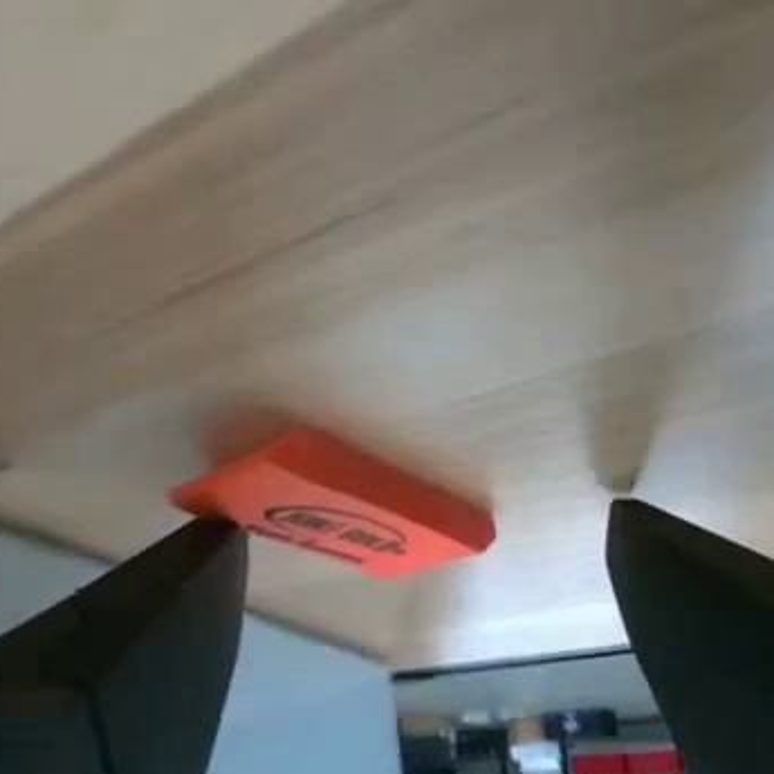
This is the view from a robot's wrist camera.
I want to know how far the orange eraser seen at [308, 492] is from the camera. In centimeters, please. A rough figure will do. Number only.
9
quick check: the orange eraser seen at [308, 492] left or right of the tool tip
left
